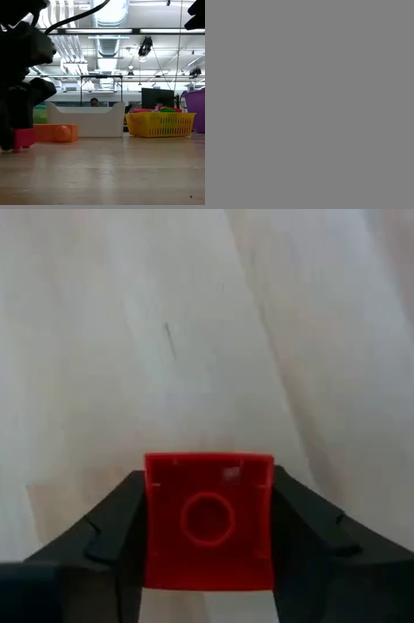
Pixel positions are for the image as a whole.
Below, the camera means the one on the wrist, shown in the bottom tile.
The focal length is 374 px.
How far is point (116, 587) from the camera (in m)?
0.07
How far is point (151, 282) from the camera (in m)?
0.12
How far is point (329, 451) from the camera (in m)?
0.12
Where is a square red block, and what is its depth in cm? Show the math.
Pixel: (207, 520)
Opposite edges: (209, 453), (209, 590)
Size in the image = 590 - 453 = 137 px
Physical size ≈ 3.3 cm
Distance from the camera = focal length × physical size / size in the image = 374 × 3.3 / 137 = 9.0 cm
